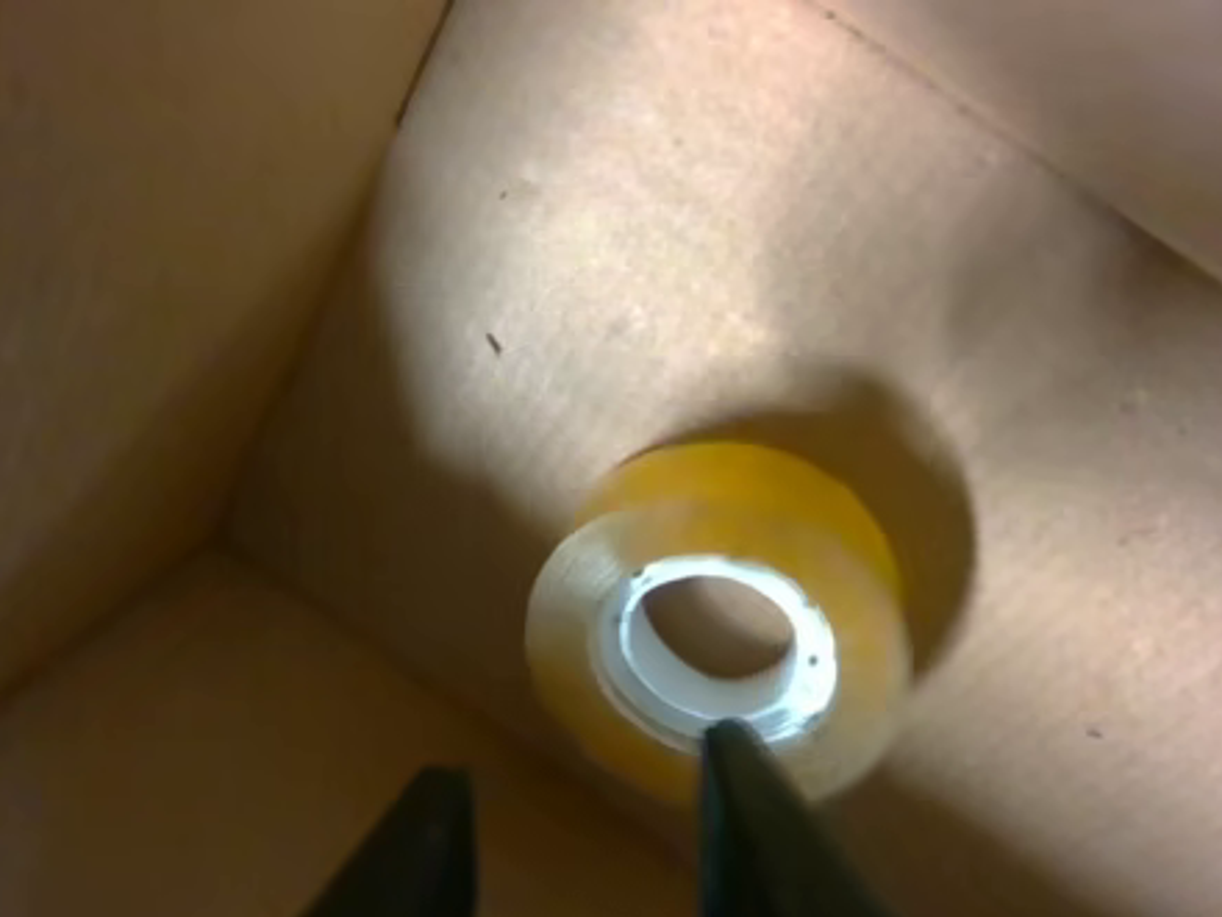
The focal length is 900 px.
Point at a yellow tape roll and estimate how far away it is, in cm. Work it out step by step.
Location: (731, 512)
Edges: (525, 629), (897, 614)
Span in the image = √((897 − 525)² + (629 − 614)²) = 372 px
True span ≈ 5.4 cm
Distance = focal length × true span ÷ span in the image = 900 × 5.4 ÷ 372 = 13.1 cm
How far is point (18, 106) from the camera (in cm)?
7.0
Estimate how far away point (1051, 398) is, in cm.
12.1
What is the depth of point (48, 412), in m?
0.098
